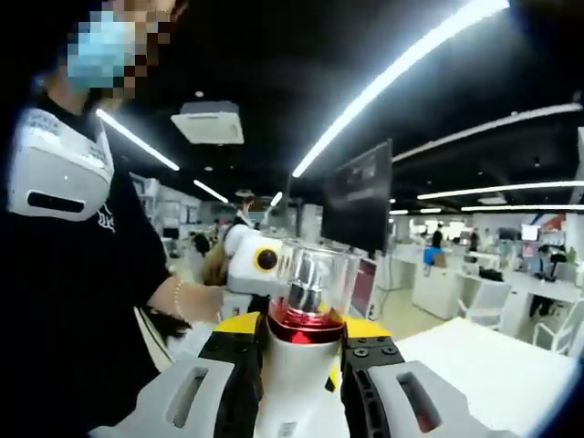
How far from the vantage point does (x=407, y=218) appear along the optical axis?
519.2 centimetres

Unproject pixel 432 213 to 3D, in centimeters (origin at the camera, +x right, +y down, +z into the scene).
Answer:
(399.3, -41.1, 501.0)

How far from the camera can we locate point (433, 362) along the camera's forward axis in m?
0.480

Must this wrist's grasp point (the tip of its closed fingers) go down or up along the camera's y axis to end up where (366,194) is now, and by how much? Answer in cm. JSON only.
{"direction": "up", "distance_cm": 16.9}

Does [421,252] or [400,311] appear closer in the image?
[400,311]

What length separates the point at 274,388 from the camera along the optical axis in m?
0.081

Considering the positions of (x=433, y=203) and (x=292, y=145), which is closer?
(x=292, y=145)

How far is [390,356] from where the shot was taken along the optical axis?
0.195 feet

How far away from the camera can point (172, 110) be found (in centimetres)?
199.6

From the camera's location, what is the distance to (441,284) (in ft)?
7.087

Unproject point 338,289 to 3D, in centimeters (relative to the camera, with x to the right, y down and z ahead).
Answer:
(1.6, 2.9, 8.6)

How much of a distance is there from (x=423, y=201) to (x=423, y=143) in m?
2.860

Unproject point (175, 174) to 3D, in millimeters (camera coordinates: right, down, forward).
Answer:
(-3854, -1591, 4763)

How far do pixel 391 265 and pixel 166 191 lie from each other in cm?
636.6

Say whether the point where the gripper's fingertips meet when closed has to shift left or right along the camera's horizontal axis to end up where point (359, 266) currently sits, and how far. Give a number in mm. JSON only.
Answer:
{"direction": "right", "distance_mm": 233}

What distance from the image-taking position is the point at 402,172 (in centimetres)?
399.7

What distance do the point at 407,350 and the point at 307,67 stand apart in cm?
243.2

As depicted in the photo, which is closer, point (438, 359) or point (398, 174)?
point (438, 359)

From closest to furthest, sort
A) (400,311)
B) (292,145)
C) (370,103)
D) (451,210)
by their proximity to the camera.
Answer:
(370,103) → (400,311) → (292,145) → (451,210)

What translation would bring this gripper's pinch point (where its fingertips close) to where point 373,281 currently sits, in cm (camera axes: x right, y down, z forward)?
(25.4, 14.9, 54.4)

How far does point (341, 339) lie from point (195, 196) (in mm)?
6269

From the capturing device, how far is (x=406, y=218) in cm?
519.5

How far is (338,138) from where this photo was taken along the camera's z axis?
3104mm

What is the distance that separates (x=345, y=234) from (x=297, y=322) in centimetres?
71.5

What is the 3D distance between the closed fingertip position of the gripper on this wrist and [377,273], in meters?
0.615

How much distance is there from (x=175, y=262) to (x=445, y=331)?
5.146m

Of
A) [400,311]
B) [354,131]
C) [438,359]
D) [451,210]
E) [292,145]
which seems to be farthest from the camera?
[451,210]
